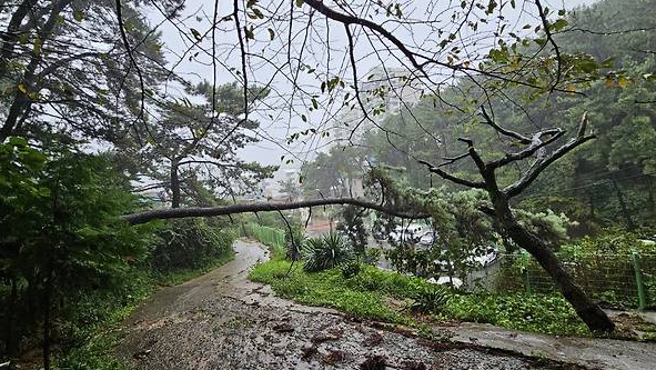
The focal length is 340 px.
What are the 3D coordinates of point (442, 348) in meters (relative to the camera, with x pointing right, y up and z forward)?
(1.38, -1.97, 4.14)

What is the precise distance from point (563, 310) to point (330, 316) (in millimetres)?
3765

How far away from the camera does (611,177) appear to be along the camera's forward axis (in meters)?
16.6

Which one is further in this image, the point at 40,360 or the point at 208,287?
the point at 208,287

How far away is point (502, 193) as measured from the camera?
5173mm

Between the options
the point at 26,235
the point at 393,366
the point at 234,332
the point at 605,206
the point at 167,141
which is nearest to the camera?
the point at 26,235

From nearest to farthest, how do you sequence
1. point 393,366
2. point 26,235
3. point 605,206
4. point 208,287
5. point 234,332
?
point 26,235, point 393,366, point 234,332, point 208,287, point 605,206

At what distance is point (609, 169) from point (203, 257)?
18663 millimetres

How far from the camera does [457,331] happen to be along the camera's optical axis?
191 inches

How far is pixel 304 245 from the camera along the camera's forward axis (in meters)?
11.3

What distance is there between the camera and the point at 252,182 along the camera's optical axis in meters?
11.4

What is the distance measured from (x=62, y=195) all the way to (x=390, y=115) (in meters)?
3.98

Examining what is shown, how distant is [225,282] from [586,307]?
28.5 feet

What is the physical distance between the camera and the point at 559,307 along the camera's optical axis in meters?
5.75

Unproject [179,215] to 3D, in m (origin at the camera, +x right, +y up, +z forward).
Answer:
(-1.36, -0.27, 3.07)

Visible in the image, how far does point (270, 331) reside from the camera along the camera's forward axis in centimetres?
508

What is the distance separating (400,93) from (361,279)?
6.39m

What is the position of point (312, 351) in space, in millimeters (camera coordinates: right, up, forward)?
(-195, -2055, 4175)

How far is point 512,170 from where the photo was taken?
58.2 ft

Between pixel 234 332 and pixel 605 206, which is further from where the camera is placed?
pixel 605 206

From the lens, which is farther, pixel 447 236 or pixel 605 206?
pixel 605 206

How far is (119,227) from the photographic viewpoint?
8.31 ft

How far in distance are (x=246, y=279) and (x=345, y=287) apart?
3931mm
